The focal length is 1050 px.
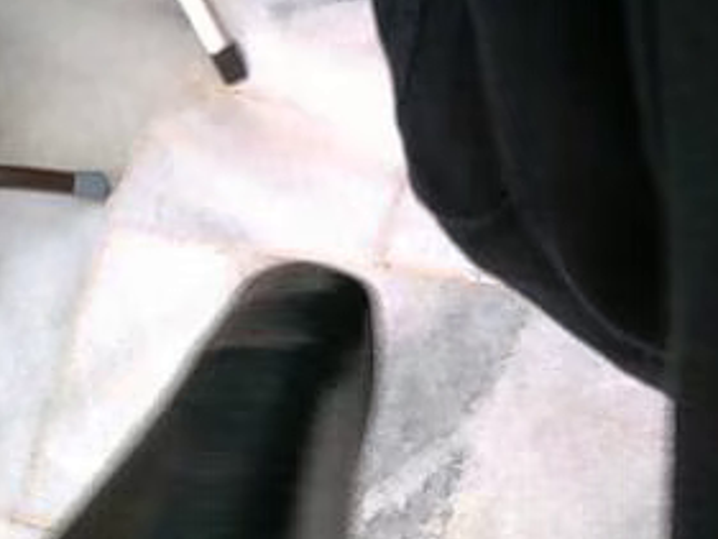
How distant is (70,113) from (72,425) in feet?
1.006

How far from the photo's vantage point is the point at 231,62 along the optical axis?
0.946 metres

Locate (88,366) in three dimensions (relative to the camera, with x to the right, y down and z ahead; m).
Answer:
(-0.218, 0.080, 0.890)

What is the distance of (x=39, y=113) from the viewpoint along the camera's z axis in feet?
3.361

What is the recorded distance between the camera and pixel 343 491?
0.082 m

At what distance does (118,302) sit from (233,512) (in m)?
0.859

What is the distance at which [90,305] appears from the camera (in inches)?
36.01

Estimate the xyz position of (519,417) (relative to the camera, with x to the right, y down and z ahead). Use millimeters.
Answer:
(117, 108, 744)

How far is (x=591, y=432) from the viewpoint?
72.1 centimetres

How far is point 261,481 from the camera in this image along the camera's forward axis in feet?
0.226

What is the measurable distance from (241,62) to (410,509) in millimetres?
435

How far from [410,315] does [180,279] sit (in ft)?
0.681

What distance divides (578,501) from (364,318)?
2.120ft

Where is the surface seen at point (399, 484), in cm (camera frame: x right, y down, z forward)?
(3.1, 15.6, 75.8)

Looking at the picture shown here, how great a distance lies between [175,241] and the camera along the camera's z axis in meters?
0.910

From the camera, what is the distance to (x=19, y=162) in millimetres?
1008

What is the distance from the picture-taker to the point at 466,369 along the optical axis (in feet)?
2.532
